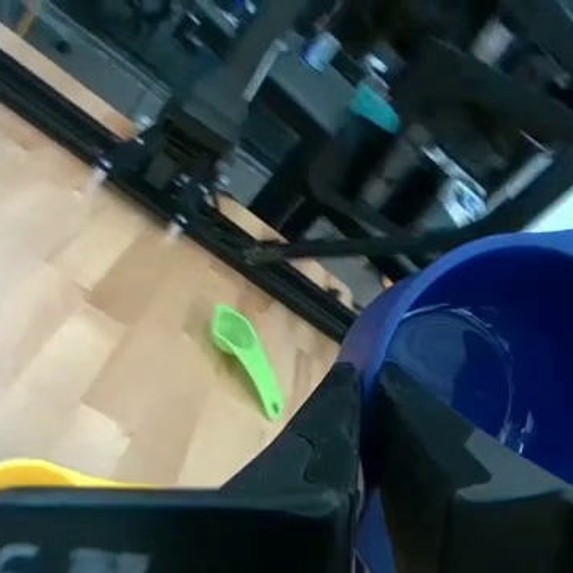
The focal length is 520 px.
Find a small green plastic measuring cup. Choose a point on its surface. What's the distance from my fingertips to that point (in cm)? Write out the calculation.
Where the fingertips would meet: pixel (360, 382), depth: about 11.0 cm
Small green plastic measuring cup: pixel (233, 331), depth: about 55.3 cm
Ahead = object depth - fingertip depth = 55.3 - 11.0 = 44.3 cm
Right of the fingertips: about -9.6 cm
Down from the fingertips: about 2.3 cm
Straight-line distance = sqrt(ahead^2 + right^2 + down^2) = sqrt(44.3^2 + (-9.6)^2 + 2.3^2) = 45.4 cm
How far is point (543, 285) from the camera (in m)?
0.137
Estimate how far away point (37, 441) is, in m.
0.352
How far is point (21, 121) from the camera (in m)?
0.589
